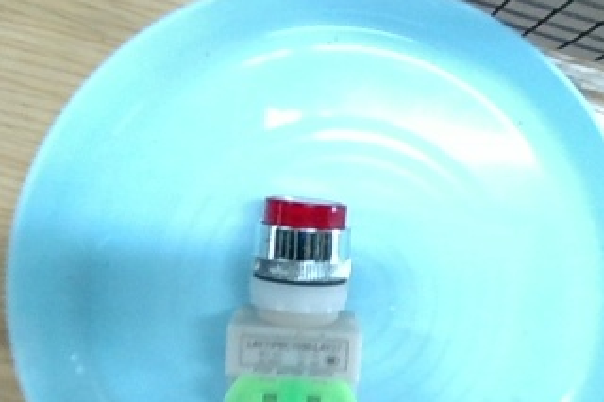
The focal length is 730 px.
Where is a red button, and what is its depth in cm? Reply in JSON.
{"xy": [285, 212], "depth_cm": 20.6}
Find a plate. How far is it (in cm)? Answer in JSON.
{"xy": [374, 95], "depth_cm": 22.4}
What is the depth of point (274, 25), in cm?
20.9
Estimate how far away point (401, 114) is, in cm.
22.7
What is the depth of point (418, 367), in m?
0.246
